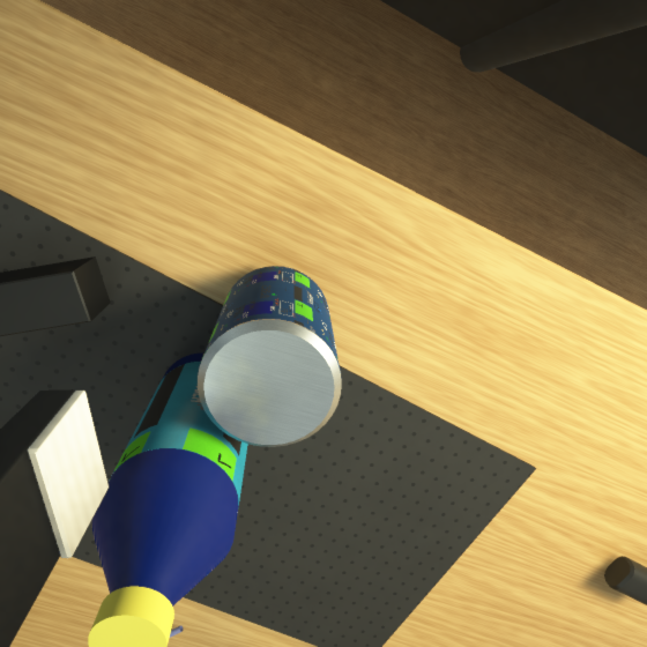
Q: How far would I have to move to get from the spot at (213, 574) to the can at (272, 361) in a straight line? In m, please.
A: Roughly 0.288 m.
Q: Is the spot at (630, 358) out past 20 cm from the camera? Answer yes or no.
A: Yes.
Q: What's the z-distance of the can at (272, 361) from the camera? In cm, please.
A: Roughly 25.2 cm.
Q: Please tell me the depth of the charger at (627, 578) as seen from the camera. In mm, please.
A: Roughly 449 mm.
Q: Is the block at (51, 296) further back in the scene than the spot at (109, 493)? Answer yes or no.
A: Yes.
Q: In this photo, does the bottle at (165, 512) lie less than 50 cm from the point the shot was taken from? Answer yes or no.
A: Yes.
